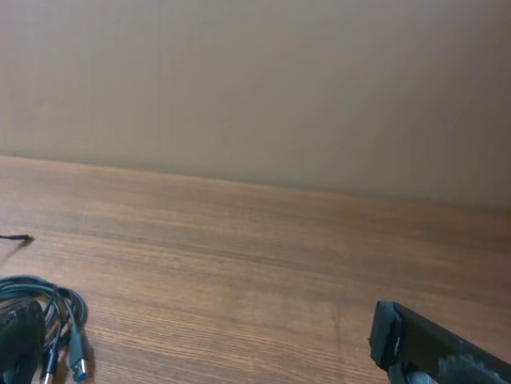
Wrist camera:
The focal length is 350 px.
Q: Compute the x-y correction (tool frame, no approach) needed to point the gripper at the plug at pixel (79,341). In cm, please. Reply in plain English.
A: Move the gripper 11.5 cm left and 16.6 cm down.
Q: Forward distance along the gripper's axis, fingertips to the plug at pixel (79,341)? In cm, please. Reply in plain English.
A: 13.9 cm.
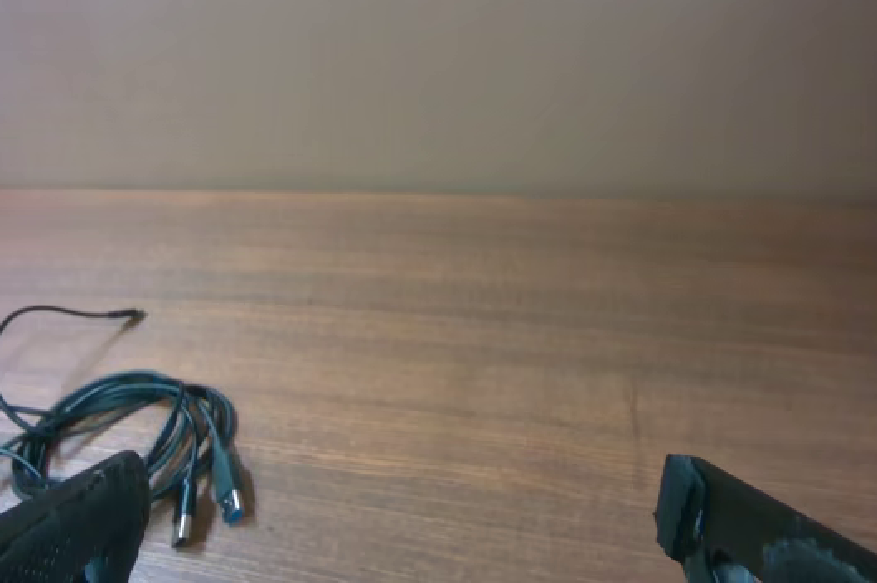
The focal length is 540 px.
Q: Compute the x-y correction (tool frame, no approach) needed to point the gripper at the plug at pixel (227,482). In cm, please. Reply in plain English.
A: Move the gripper 9.8 cm left and 14.2 cm down.
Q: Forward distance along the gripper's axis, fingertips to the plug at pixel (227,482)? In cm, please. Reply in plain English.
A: 14.1 cm.
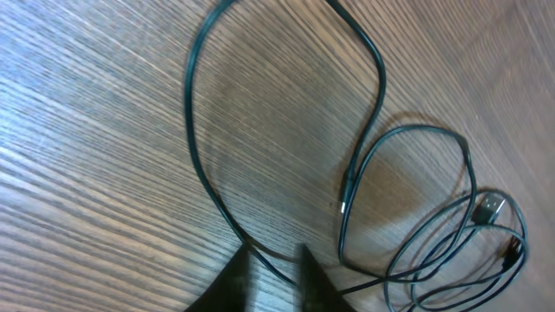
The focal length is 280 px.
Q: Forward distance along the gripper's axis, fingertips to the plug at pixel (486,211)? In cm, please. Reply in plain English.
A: 13.0 cm.
